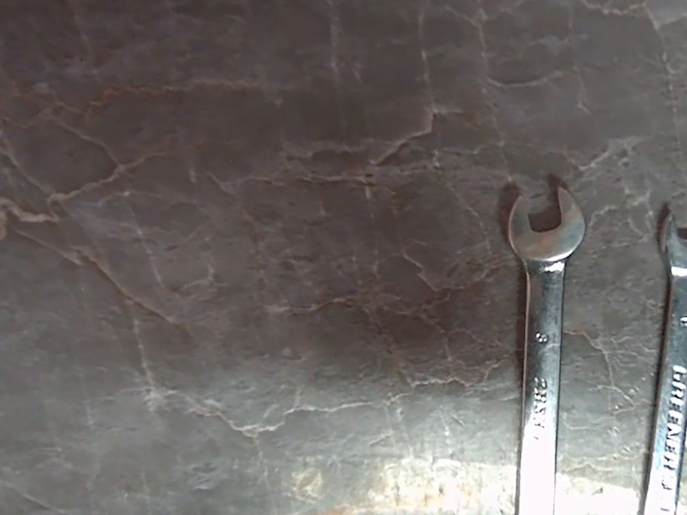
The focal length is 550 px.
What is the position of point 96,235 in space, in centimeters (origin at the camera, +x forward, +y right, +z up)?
(16.3, -5.7, 0.4)

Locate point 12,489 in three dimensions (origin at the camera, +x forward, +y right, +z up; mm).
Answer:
(176, -84, -59)

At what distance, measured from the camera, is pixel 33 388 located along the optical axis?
17.1 cm

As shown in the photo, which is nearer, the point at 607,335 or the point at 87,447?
the point at 607,335

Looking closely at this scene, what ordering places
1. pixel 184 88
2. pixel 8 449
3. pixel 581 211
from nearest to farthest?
pixel 581 211, pixel 184 88, pixel 8 449

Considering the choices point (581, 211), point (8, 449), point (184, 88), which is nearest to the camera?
point (581, 211)

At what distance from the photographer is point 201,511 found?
165 mm

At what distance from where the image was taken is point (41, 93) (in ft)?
0.532

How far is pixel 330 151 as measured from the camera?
0.148 m

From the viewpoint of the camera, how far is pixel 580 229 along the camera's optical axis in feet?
0.428

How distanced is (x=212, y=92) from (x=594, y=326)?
0.360 ft

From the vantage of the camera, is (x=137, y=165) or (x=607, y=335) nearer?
(x=607, y=335)

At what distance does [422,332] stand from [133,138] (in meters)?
0.082

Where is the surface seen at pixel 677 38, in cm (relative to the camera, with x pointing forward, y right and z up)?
(12.5, 8.2, 5.2)

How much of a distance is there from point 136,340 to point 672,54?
153 mm

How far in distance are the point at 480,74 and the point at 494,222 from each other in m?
0.034

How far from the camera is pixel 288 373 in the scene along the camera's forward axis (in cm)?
15.6

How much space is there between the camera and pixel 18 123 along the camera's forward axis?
0.164 metres

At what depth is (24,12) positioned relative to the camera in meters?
0.161

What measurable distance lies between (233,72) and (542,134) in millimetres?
76

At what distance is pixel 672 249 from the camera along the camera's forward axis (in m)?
0.125

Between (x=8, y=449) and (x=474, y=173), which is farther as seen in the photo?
(x=8, y=449)

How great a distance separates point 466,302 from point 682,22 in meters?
0.086
